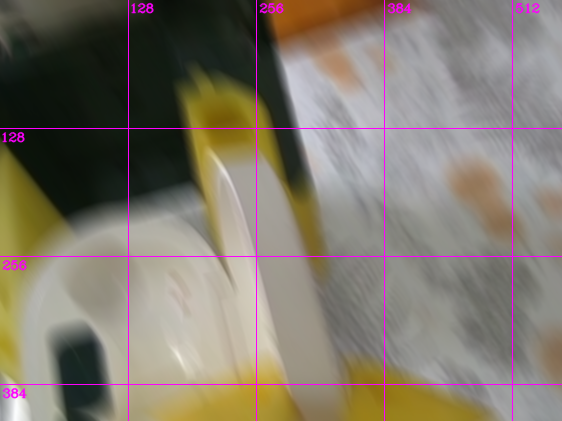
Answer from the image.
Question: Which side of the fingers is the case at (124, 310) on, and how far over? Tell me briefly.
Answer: 3.8 centimetres to the left.

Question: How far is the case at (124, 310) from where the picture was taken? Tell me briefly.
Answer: The depth is 11.1 centimetres.

